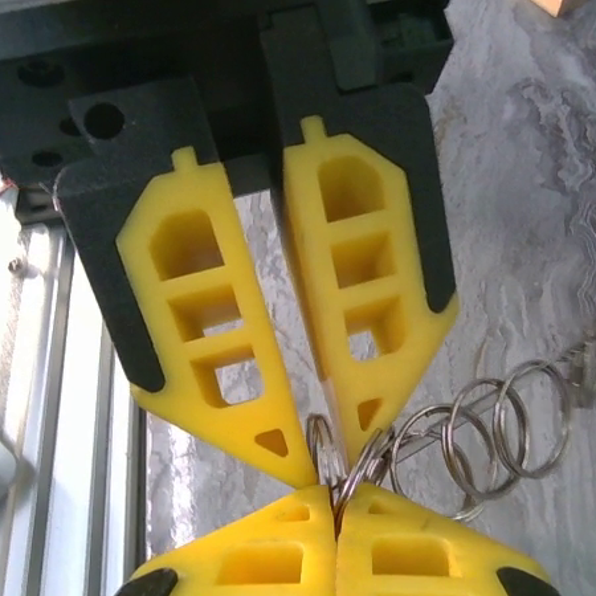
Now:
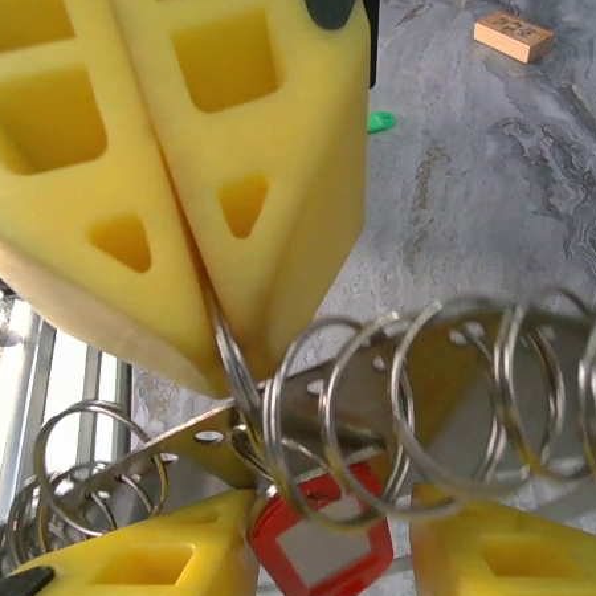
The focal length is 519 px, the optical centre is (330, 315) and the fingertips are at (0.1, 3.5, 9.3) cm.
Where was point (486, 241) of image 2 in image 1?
[491, 211]
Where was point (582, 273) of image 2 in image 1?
[578, 252]
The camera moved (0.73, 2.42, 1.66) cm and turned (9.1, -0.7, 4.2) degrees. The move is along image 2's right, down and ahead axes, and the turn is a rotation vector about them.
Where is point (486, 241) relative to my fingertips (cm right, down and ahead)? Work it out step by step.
Match in image 1: (491, 211)
Lens distortion: small
Corrected for the turn = (491, 211) rotated by (-9.1, 0.7, -4.2) degrees = (490, 283)
Parallax in y = 283 - 241 = 42 px
Pixels from centre = 283 - 315 = -32 px
Depth = (focal length * move down - pixels from centre * move ahead) / parallax = (519 * 2.42 - (-32) * 1.66) / 42 = (1255.98 - (-53.12)) / 42 = 1309.1 / 42 = 31.2 cm
Right of the camera = (x - centre x) * depth / focal length = (486 - 330) * 31.2 / 519 = 9.4 cm
Down from the camera = (y - centre y) * depth / focal length = (241 - 315) * 31.2 / 519 = -4.4 cm
Offset = (right, down, depth) - fingertips = (9.4, -4.4, 31.2) - (0.1, 3.5, 9.3) = (9.3, -7.9, 21.9) cm
Would closing now pinch that exact spot? no
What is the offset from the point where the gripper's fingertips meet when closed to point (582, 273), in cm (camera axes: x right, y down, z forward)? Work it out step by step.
Match in image 1: (578, 252)
Lens distortion: small
Corrected for the turn = (578, 252) rotated by (-9.1, 0.7, -4.2) degrees = (581, 316)
Parallax in y = 316 - 273 = 43 px
Pixels from centre = 316 - 315 = 1 px
Depth = (focal length * move down - pixels from centre * move ahead) / parallax = (519 * 2.42 - 1 * 1.66) / 43 = (1255.98 - 1.66) / 43 = 1254.32 / 43 = 29.2 cm
Right of the camera = (x - centre x) * depth / focal length = (582 - 330) * 29.2 / 519 = 14.2 cm
Down from the camera = (y - centre y) * depth / focal length = (273 - 315) * 29.2 / 519 = -2.4 cm
Offset = (right, down, depth) - fingertips = (14.2, -2.4, 29.2) - (0.1, 3.5, 9.3) = (14.1, -5.9, 19.9) cm
Would closing now pinch that exact spot? no
